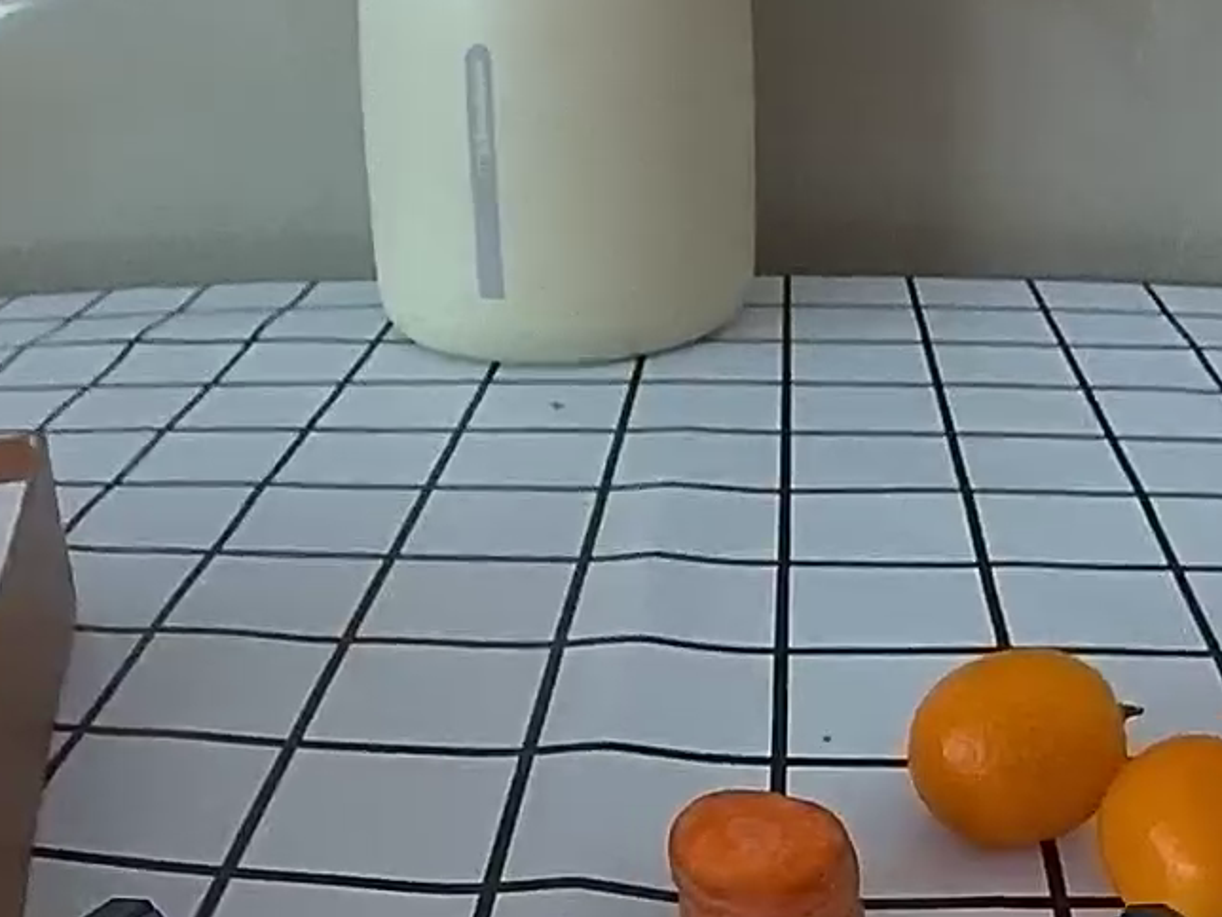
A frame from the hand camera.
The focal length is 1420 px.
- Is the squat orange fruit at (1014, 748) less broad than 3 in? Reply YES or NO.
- YES.
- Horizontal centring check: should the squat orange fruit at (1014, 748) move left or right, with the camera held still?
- Left.
